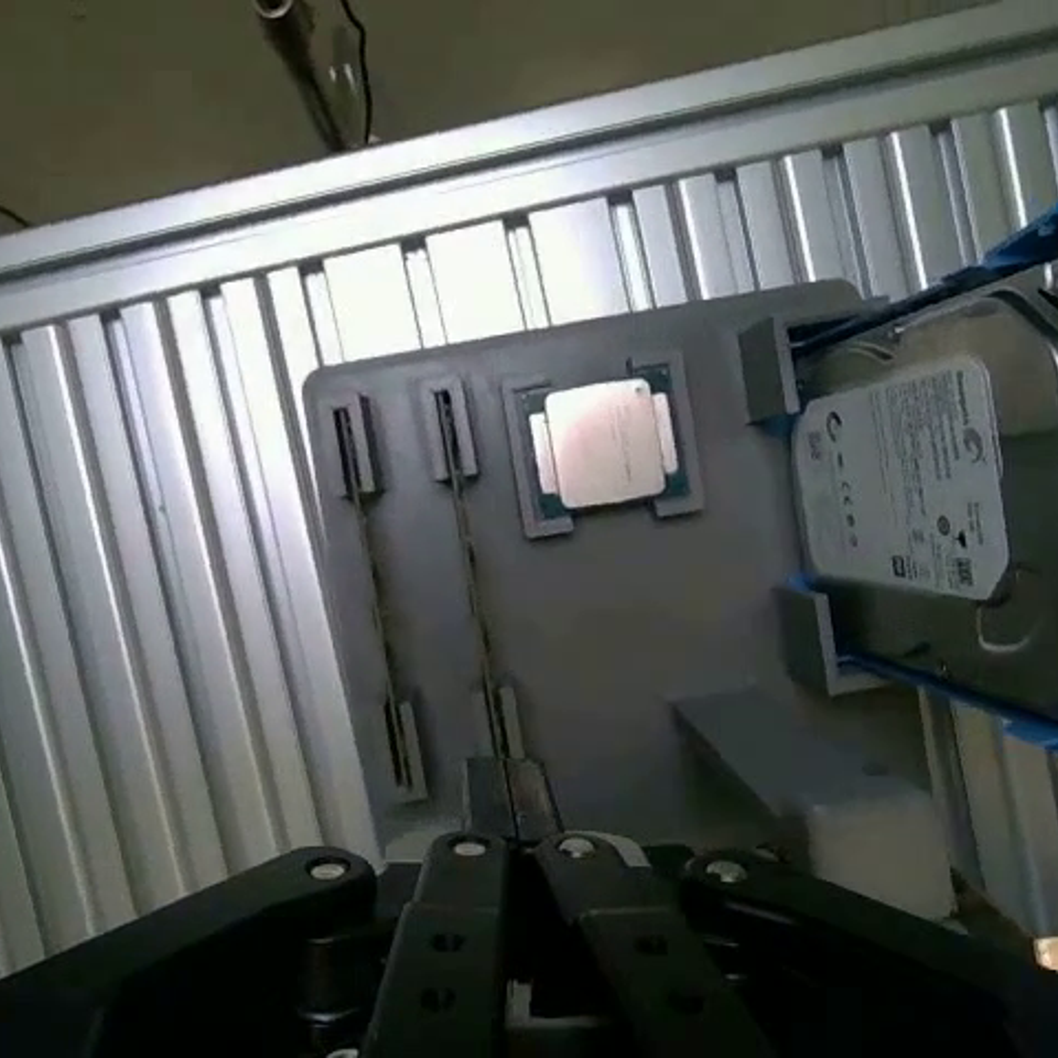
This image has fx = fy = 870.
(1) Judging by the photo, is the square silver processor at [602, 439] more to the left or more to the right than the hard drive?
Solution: left
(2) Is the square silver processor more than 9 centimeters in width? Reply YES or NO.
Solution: NO
